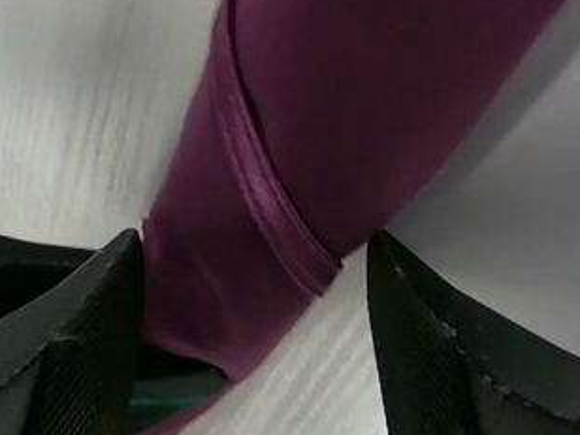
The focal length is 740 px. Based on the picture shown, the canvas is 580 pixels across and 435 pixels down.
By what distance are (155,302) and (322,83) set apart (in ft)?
0.20

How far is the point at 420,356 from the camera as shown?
0.331ft

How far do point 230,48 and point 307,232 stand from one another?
0.112ft

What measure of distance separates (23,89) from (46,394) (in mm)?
142

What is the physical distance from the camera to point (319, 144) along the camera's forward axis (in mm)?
119

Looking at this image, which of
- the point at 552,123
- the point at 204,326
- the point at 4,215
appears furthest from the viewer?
the point at 4,215

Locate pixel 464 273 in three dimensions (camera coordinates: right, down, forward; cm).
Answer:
(3.4, 1.1, 14.8)

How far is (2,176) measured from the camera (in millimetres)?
225

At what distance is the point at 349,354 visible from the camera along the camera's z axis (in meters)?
0.17

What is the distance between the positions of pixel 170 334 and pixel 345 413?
54 millimetres

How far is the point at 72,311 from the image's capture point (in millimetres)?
101

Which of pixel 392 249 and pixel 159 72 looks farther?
pixel 159 72

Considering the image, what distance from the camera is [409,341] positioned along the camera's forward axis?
0.354 ft

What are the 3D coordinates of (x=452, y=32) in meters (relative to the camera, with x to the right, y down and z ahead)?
(0.023, -0.027, 0.104)

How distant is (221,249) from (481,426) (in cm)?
7.1

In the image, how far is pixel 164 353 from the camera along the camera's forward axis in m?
0.16

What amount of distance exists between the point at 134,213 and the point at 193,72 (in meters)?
0.05

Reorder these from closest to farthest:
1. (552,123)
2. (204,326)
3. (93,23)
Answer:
(552,123)
(204,326)
(93,23)

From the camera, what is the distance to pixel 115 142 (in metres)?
0.19

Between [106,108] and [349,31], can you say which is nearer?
[349,31]

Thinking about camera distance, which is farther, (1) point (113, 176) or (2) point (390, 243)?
(1) point (113, 176)

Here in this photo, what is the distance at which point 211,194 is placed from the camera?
132 mm

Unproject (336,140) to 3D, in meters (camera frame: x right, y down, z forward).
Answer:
(0.007, -0.013, 0.118)
